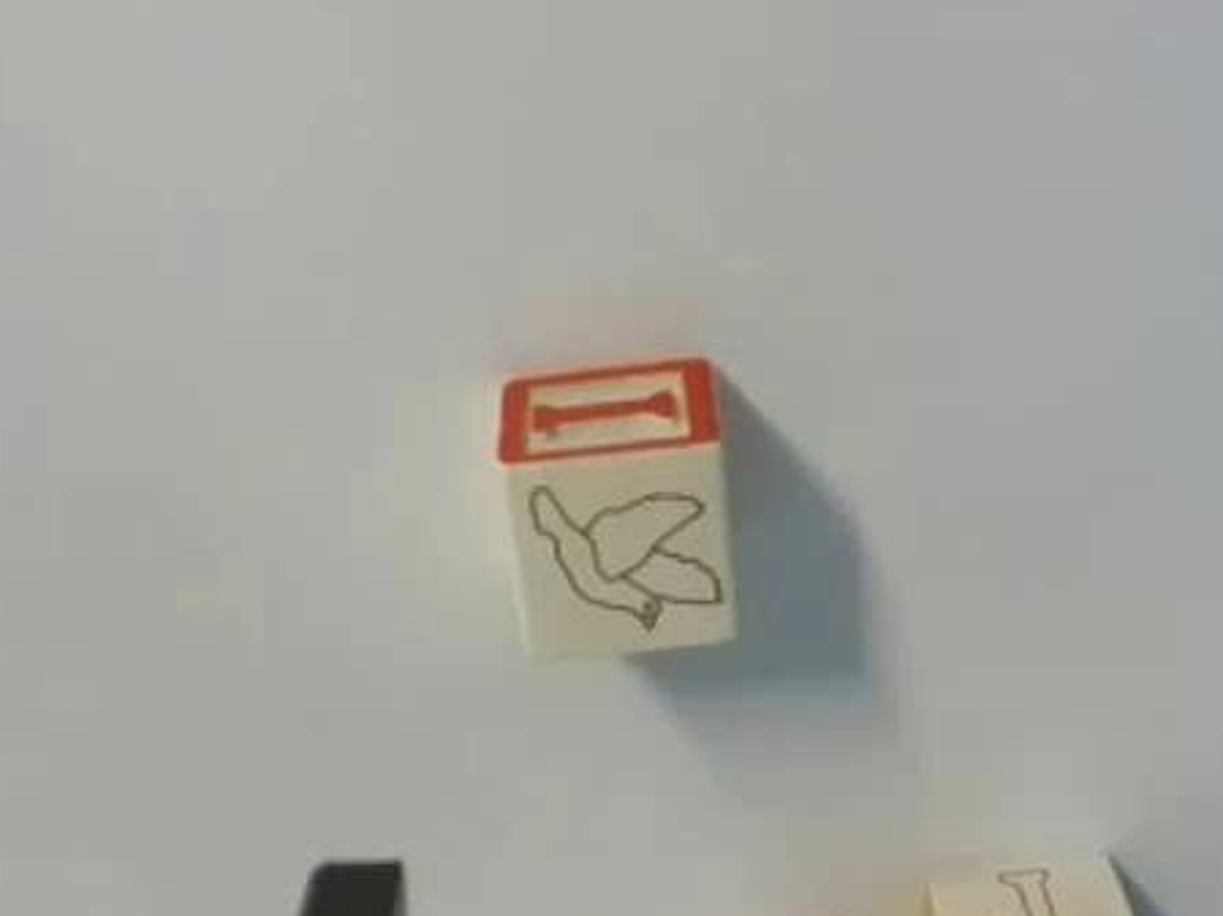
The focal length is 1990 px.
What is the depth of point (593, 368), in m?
0.281
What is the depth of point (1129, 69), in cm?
26.0
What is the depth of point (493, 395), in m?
0.283
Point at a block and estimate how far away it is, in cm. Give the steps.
Location: (610, 430)
Endpoints: (600, 367), (634, 653)
Apparent span = √((634 − 600)² + (653 − 367)²) = 288 px
True span ≈ 4.0 cm
Distance from the camera = focal length × true span ÷ apparent span = 1990 × 4.0 ÷ 288 = 27.6 cm
